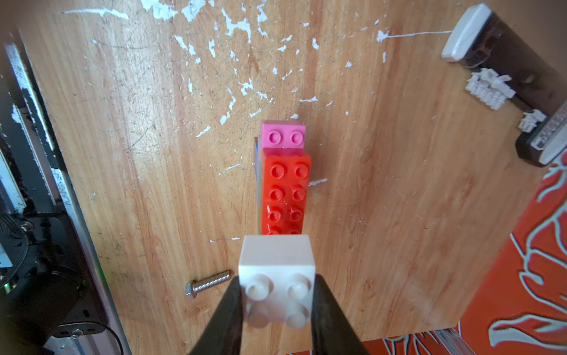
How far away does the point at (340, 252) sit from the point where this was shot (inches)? The camera is 13.2in from the point at (340, 252).
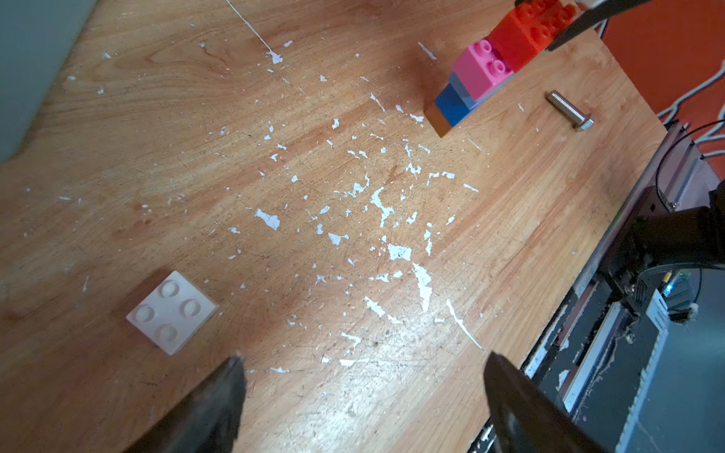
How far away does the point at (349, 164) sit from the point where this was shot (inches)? The camera is 9.5in from the point at (349, 164).
